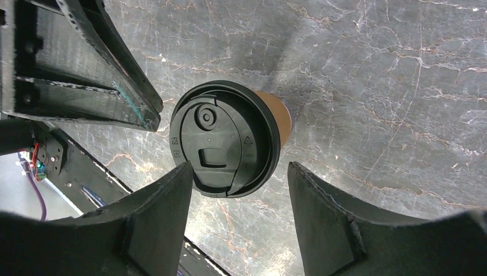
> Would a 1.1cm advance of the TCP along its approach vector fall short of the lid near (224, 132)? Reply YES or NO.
YES.
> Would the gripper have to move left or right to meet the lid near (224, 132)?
Left.
